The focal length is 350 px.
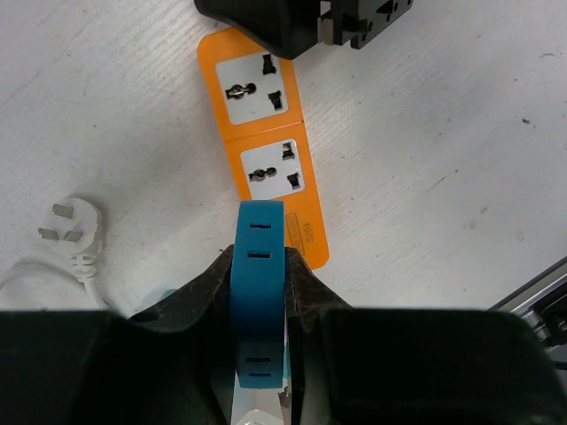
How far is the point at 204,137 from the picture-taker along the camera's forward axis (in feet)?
0.744

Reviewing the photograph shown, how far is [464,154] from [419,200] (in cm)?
4.8

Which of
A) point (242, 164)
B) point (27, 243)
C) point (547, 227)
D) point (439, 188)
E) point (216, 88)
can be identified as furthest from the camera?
point (547, 227)

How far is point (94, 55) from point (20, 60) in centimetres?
3.9

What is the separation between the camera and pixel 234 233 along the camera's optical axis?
258 mm

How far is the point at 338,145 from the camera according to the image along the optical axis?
0.245 m

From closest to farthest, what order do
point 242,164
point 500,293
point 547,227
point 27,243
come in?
1. point 242,164
2. point 27,243
3. point 547,227
4. point 500,293

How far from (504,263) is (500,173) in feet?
0.304

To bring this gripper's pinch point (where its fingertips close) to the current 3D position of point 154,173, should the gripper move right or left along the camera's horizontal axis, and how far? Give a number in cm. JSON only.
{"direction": "left", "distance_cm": 7.6}

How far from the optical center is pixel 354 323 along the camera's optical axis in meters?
0.033

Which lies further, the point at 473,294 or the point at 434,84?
the point at 473,294

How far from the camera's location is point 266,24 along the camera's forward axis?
0.493ft

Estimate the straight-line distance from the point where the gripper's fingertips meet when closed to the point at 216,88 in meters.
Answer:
0.098

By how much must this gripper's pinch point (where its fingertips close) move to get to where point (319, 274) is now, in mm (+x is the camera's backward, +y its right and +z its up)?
(-137, 40, -31)

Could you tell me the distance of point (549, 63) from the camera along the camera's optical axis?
246mm

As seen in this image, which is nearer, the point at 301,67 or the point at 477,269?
the point at 301,67

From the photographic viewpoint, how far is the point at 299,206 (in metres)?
0.227

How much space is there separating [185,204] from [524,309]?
34.2 cm

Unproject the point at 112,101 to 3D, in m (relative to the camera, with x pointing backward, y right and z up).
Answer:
(-0.209, -0.099, 0.069)

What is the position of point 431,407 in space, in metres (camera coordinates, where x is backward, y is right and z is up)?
(-0.029, 0.013, -0.016)

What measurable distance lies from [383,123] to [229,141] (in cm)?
11.2

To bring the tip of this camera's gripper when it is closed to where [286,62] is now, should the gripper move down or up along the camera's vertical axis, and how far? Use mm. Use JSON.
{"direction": "up", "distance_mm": 99}

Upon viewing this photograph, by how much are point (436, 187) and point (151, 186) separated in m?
0.213

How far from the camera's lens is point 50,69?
7.73 inches

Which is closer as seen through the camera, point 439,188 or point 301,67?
point 301,67

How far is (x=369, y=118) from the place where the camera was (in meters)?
0.240

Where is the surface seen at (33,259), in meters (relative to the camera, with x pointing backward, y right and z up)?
(-0.240, -0.170, -0.031)
